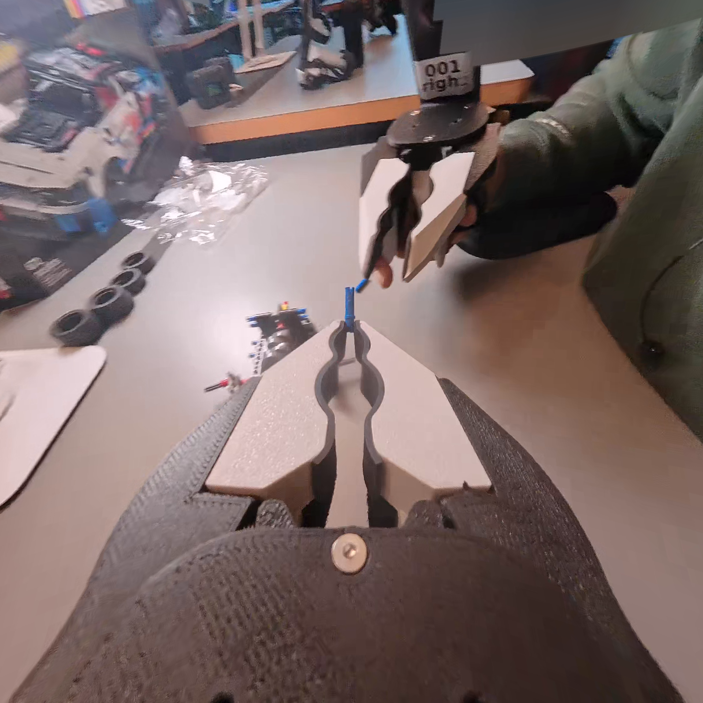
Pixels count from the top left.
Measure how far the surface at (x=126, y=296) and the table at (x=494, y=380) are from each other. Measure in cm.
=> Straight line: 41.7 centimeters.
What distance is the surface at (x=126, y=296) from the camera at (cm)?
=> Depth: 35.7 centimeters.
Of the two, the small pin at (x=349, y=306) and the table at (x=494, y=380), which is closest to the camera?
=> That's the small pin.
